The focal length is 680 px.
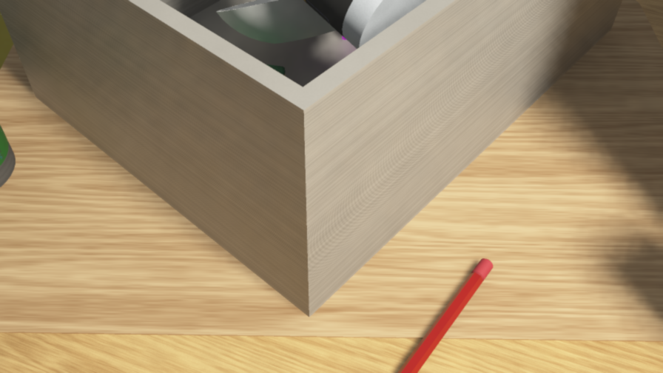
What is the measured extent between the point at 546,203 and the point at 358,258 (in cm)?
14.7

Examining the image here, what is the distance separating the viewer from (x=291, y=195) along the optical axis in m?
0.341

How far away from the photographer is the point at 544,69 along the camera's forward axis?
525 millimetres

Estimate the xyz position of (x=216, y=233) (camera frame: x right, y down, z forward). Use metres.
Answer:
(-0.075, 0.031, 0.443)

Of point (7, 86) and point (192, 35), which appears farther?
point (7, 86)

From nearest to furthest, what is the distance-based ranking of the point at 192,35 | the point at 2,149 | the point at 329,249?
the point at 192,35
the point at 329,249
the point at 2,149

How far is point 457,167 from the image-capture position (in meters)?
0.485

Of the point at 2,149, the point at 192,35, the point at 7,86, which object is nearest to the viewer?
the point at 192,35

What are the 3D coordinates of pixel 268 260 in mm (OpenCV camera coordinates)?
(-38, 44, 409)

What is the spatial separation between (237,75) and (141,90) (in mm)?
108

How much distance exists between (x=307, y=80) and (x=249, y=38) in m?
0.076

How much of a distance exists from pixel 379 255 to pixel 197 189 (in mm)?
125

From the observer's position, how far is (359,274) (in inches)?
17.22

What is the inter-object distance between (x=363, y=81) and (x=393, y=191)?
11.4 cm

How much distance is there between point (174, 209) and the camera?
472mm

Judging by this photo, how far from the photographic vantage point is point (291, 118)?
0.982 ft

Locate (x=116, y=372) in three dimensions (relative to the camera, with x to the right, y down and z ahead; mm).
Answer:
(-124, 107, 392)

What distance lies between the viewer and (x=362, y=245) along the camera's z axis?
42.2 centimetres

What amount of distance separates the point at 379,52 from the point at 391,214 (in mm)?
143

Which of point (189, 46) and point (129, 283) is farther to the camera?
point (129, 283)

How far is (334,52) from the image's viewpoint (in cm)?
58.4

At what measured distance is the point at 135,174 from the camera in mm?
487

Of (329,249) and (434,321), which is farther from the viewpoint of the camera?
(434,321)
